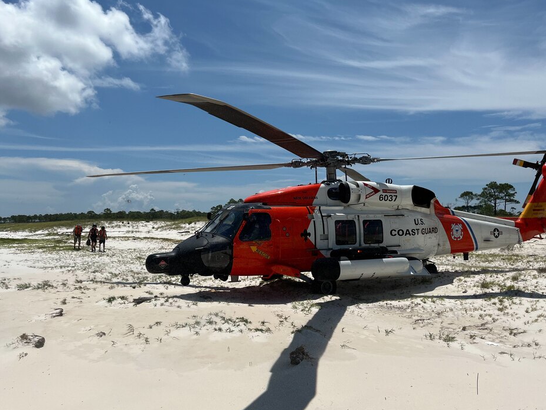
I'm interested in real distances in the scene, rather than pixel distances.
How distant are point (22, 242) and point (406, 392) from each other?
29599mm

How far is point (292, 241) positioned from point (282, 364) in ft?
16.0

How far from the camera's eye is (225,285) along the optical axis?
11.1 metres

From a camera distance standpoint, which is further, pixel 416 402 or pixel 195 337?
pixel 195 337

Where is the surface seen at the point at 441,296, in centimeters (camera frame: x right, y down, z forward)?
(393, 214, 939)

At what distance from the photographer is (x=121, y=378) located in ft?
15.4

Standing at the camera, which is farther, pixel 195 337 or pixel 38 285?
pixel 38 285

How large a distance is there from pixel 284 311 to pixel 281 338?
1.83 meters

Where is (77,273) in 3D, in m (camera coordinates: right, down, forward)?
(-6.25, 2.18, 12.83)

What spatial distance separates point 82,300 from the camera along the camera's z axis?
26.8ft

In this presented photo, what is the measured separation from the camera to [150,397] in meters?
4.30

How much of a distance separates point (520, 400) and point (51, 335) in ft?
19.9

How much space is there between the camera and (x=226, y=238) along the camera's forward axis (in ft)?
30.7

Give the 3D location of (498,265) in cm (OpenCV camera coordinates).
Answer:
(773, 207, 1378)

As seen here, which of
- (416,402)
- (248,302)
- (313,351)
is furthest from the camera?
(248,302)

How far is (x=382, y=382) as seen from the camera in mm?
4747

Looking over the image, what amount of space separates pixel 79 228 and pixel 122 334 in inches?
737

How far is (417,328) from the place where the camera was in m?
6.98

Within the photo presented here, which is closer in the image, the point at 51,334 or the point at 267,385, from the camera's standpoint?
the point at 267,385

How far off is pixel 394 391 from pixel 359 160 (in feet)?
19.3

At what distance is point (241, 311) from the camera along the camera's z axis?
24.7ft

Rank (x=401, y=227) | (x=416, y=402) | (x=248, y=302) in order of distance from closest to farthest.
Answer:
(x=416, y=402) → (x=248, y=302) → (x=401, y=227)

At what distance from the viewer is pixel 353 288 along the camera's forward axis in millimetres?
10723
